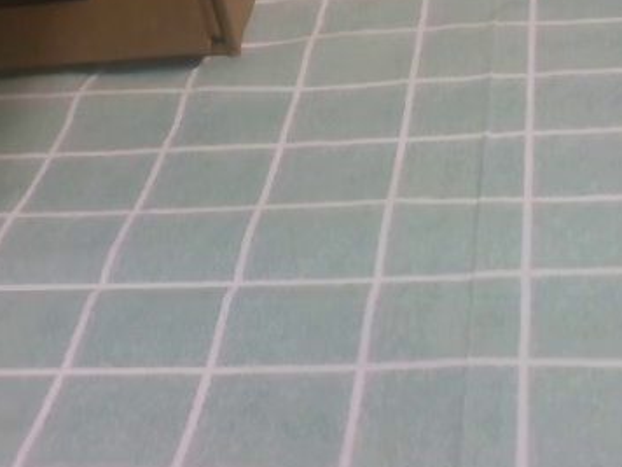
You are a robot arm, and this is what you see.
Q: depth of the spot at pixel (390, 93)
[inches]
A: Relative to the camera, the spot at pixel (390, 93) sits at a depth of 16.3 inches.
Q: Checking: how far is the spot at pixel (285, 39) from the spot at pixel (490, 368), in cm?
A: A string stretched from the spot at pixel (285, 39) to the spot at pixel (490, 368) would measure 21.4 centimetres.
